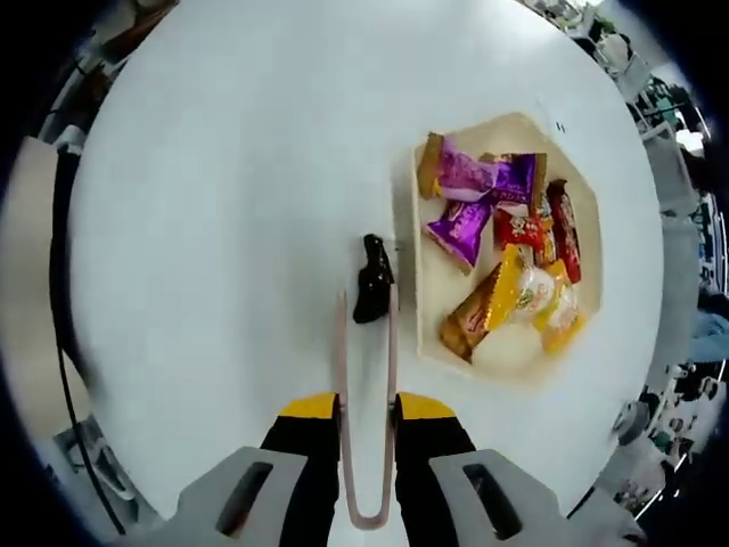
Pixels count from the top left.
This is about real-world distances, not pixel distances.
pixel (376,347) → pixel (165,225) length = 17.6 centimeters
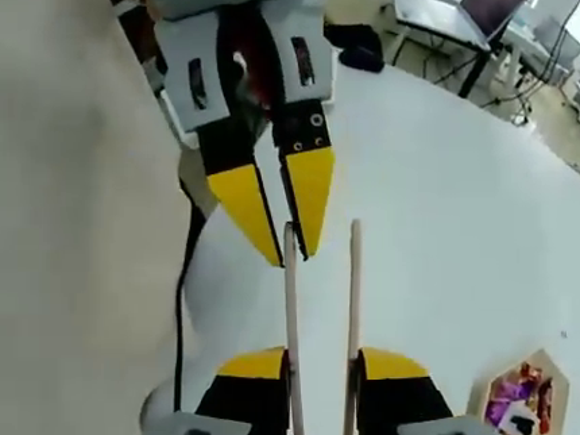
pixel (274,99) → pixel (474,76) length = 92.7 centimeters
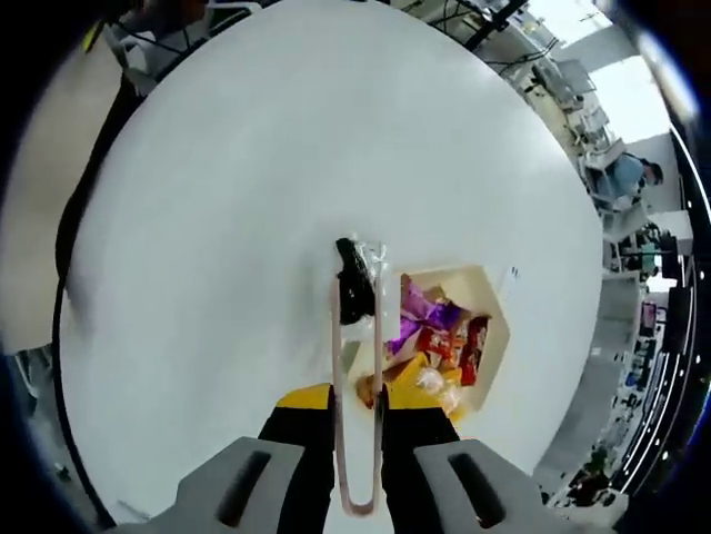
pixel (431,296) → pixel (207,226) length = 23.0 centimeters
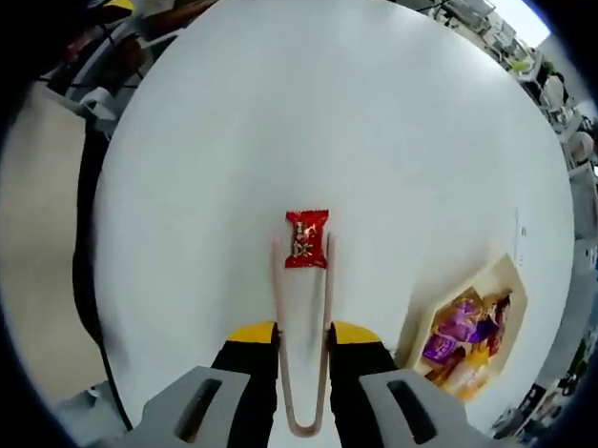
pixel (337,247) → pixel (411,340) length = 11.8 centimeters
